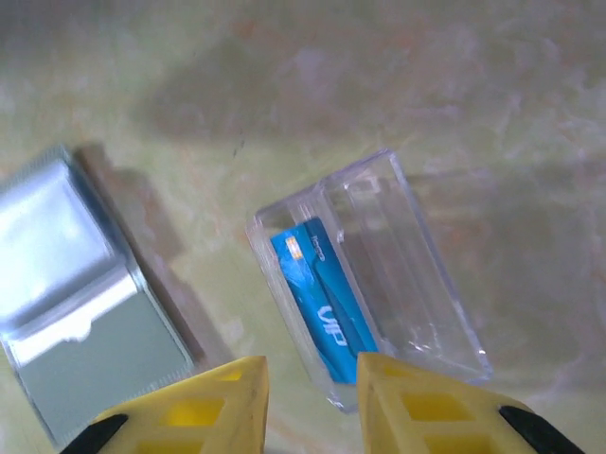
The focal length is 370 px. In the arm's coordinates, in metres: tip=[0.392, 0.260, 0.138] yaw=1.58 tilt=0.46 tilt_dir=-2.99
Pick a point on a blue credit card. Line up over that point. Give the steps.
Blue credit card: at (329, 307)
Where the gripper would land: (324, 305)
Offset right in the image ≈ 0.003 m
Offset up in the image ≈ -0.001 m
Image right, in the arm's axes = (cos(yaw), sin(yaw)) = (cos(1.58), sin(1.58)) = (-0.009, 1.000)
Image up, in the arm's axes = (-sin(yaw), cos(yaw)) = (-1.000, -0.009)
Move = offset right × image right + offset up × image up = 0.003 × (-0.009, 1.000) + (-0.001) × (-1.000, -0.009) = (0.001, 0.003) m
Goal = tip + move = (0.392, 0.260) + (0.001, 0.003) = (0.393, 0.263) m
Length of the move = √(0.001² + 0.003²) = 0.003 m
Lined up before moving (within 0.02 m)? 0.003 < 0.02, so yes
